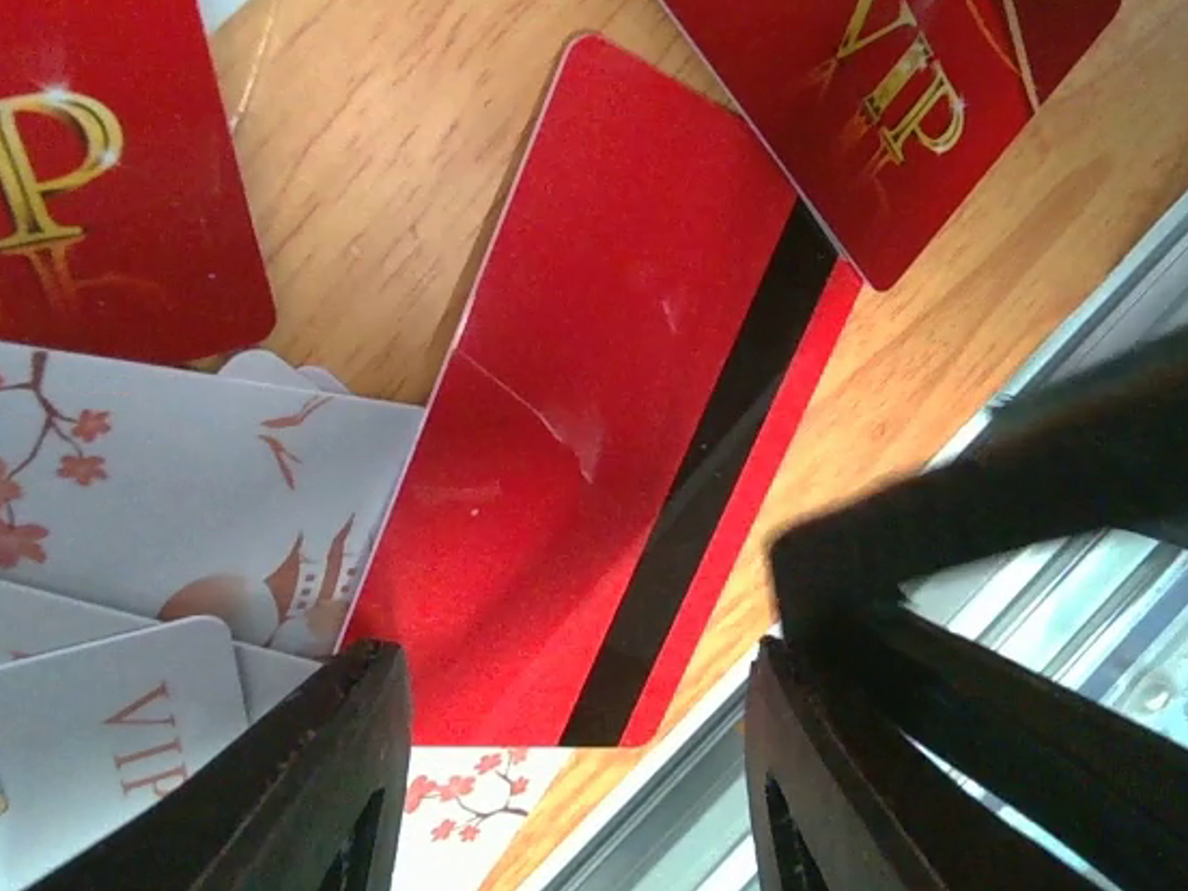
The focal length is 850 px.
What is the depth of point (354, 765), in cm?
7.9
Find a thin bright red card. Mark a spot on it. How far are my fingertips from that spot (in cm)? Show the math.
Where the fingertips would meet: at (577, 683), depth ≈ 9.5 cm
Thin bright red card: at (590, 468), depth ≈ 10.4 cm
Ahead = object depth − fingertip depth = 10.4 − 9.5 = 0.9 cm
Right of the fingertips ≈ 0.2 cm
Down from the fingertips ≈ -2.4 cm
Straight-line distance = √(ahead² + right² + down²) = √(0.9² + 0.2² + (-2.4)²) = 2.6 cm
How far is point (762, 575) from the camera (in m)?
0.131
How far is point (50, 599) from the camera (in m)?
0.080
